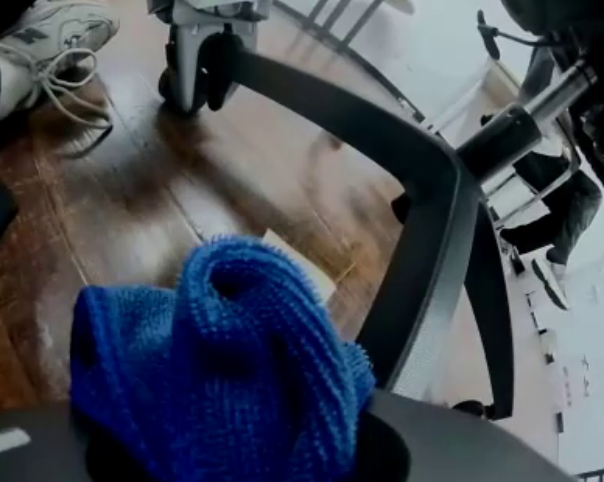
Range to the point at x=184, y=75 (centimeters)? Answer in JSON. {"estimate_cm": 19}
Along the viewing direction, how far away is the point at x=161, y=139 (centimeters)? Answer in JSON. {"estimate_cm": 22}
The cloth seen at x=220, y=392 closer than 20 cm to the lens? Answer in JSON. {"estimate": true}
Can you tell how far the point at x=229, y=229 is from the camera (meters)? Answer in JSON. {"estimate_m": 0.22}
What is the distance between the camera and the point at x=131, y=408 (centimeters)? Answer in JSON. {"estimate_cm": 5}
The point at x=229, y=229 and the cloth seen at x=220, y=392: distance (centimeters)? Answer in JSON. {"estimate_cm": 17}
